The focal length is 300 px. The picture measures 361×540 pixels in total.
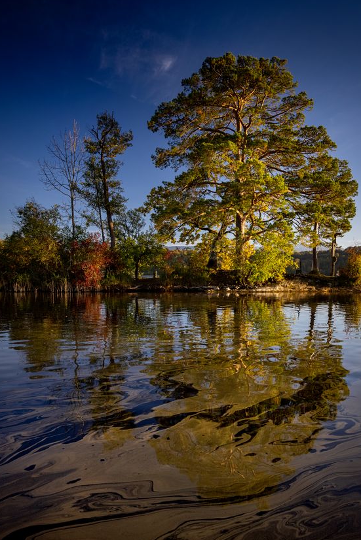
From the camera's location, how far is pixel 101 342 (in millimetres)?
6287

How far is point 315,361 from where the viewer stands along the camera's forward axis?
15.6 ft

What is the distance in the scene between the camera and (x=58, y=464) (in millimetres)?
2110

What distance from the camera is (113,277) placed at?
24864mm

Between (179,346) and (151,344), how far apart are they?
621 mm

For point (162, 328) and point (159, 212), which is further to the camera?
point (159, 212)

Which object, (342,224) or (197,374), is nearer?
(197,374)

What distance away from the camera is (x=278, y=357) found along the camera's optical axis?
4975 millimetres

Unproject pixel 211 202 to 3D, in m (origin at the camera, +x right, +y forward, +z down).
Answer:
(2.36, 22.96, -5.04)

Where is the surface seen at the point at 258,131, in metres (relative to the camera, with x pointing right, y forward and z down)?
(6.16, 24.52, -10.88)

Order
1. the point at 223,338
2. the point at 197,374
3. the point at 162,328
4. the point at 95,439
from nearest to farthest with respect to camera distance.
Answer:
the point at 95,439, the point at 197,374, the point at 223,338, the point at 162,328

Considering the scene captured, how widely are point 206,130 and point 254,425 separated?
27.3 metres

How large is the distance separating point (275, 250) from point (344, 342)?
17.9m

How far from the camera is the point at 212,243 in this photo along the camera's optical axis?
83.9 feet

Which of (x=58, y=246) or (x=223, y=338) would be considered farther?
(x=58, y=246)

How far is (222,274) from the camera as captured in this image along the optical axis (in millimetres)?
25892

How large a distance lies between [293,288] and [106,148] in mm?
22469

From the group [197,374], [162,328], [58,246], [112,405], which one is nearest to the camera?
[112,405]

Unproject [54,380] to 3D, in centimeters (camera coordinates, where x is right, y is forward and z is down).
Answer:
(-170, 394, 149)

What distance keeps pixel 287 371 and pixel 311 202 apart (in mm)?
22920

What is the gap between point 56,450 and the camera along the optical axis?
2.28m

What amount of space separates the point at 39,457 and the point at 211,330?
227 inches

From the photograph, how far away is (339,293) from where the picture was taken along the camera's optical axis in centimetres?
2565
